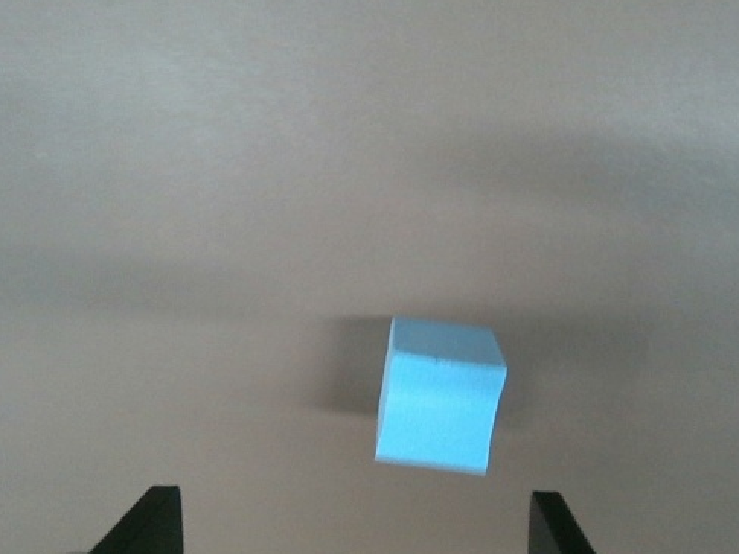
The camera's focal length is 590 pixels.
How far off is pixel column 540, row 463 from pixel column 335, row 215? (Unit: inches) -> about 7.8 in
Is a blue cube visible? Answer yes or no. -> yes
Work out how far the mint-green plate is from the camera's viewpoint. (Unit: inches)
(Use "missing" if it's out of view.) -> missing
